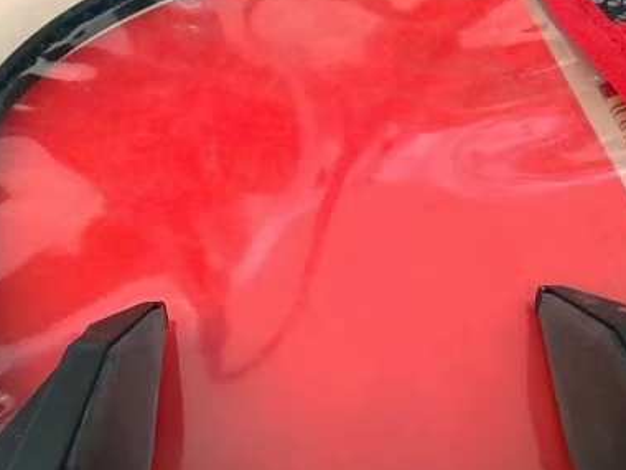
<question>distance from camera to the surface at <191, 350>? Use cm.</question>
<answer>14</answer>
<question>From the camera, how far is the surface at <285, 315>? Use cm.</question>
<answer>14</answer>
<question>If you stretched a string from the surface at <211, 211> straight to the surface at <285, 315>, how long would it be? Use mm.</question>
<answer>34</answer>
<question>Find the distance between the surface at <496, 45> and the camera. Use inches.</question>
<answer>7</answer>
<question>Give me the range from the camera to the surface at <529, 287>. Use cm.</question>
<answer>14</answer>
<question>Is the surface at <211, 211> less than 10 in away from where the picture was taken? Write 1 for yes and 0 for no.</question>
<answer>1</answer>
